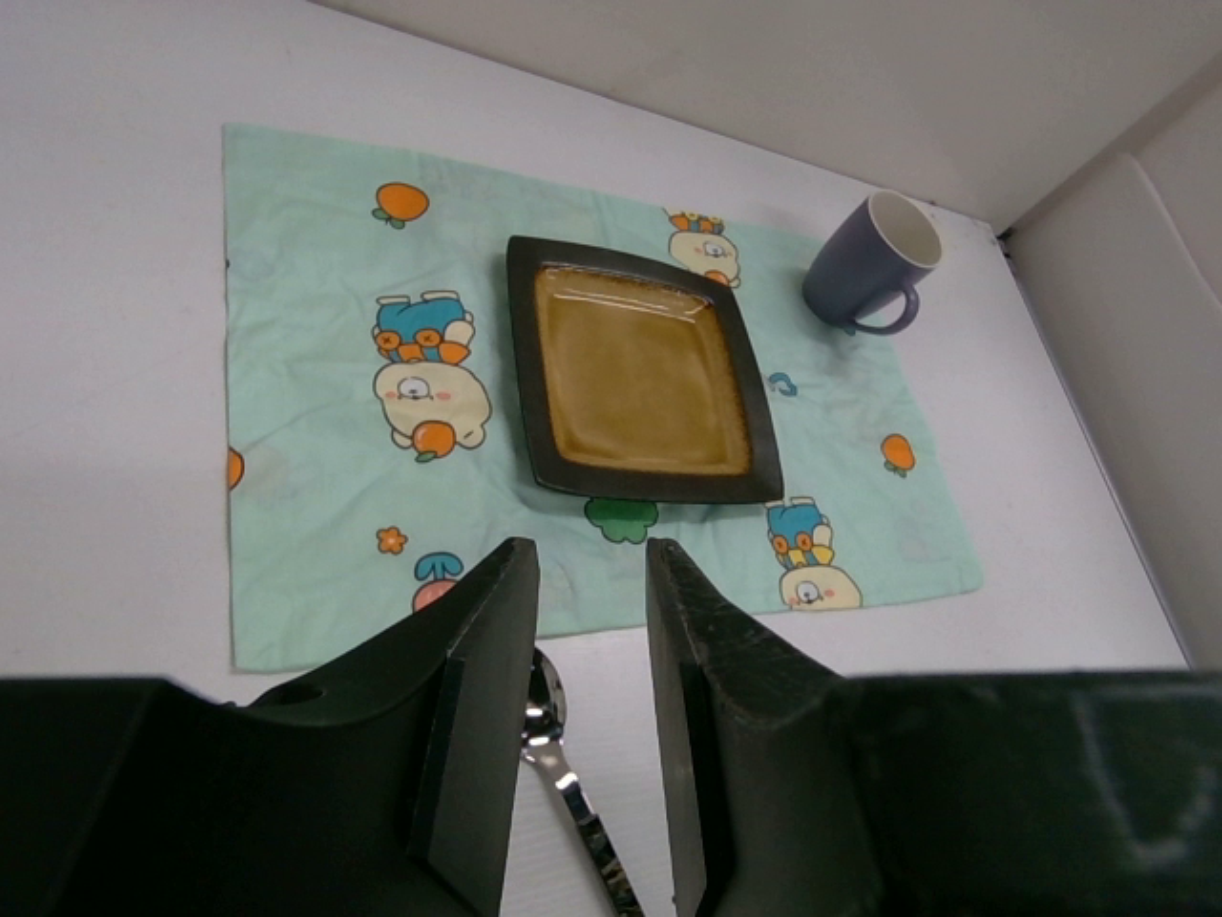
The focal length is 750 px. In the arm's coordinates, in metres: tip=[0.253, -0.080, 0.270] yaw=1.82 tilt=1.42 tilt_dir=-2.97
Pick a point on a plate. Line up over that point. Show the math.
Plate: at (638, 373)
Going straight down, the gripper lands at: (366, 748)
Error right in the picture ≈ 0.150 m
Error up in the picture ≈ 0.263 m
Picture right, in the arm's axes = (cos(yaw), sin(yaw)) = (cos(1.82), sin(1.82)) = (-0.247, 0.969)
Picture up, in the arm's axes = (-sin(yaw), cos(yaw)) = (-0.969, -0.247)
Move = error right × picture right + error up × picture up = 0.150 × (-0.247, 0.969) + 0.263 × (-0.969, -0.247) = (-0.292, 0.080) m
New position = tip + move = (0.253, -0.080) + (-0.292, 0.080) = (-0.039, 0.000) m
Length of the move = √((-0.292)² + 0.080²) = 0.303 m
Lined up before the move (within 0.02 m)? 0.303 ≥ 0.02, so no
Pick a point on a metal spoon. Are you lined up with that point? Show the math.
Metal spoon: at (545, 698)
Going straight down, the gripper lands at: (366, 748)
Error right in the picture ≈ 0.084 m
Error up in the picture ≈ 0.027 m
Picture right, in the arm's axes = (cos(yaw), sin(yaw)) = (cos(1.82), sin(1.82)) = (-0.247, 0.969)
Picture up, in the arm's axes = (-sin(yaw), cos(yaw)) = (-0.969, -0.247)
Move = error right × picture right + error up × picture up = 0.084 × (-0.247, 0.969) + 0.027 × (-0.969, -0.247) = (-0.047, 0.075) m
New position = tip + move = (0.253, -0.080) + (-0.047, 0.075) = (0.206, -0.005) m
Length of the move = √((-0.047)² + 0.075²) = 0.089 m
Lined up (within 0.02 m)? 0.089 ≥ 0.02, so no
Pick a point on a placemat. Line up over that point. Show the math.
Placemat: at (379, 467)
Going straight down, the gripper lands at: (366, 748)
Error right in the picture ≈ -0.015 m
Error up in the picture ≈ 0.150 m
Picture right, in the arm's axes = (cos(yaw), sin(yaw)) = (cos(1.82), sin(1.82)) = (-0.247, 0.969)
Picture up, in the arm's axes = (-sin(yaw), cos(yaw)) = (-0.969, -0.247)
Move = error right × picture right + error up × picture up = -0.015 × (-0.247, 0.969) + 0.150 × (-0.969, -0.247) = (-0.142, -0.052) m
New position = tip + move = (0.253, -0.080) + (-0.142, -0.052) = (0.111, -0.132) m
Length of the move = √((-0.142)² + (-0.052)²) = 0.151 m
Lined up before the move (within 0.02 m)? 0.151 ≥ 0.02, so no
